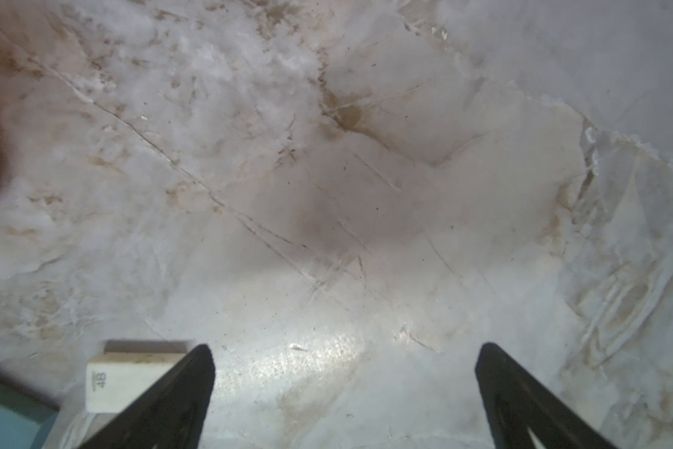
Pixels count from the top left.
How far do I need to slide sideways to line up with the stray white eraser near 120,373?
Seen from the wrist camera, the stray white eraser near 120,373 is offset from the fingertips by 112 millimetres to the left.
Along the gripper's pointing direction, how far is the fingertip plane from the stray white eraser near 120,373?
Along where the gripper points, the separation between its tips and the stray white eraser near 120,373 is 22 millimetres.
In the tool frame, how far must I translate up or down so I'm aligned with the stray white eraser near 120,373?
The gripper's vertical error to the stray white eraser near 120,373, expressed in its own frame, is 42 millimetres down.
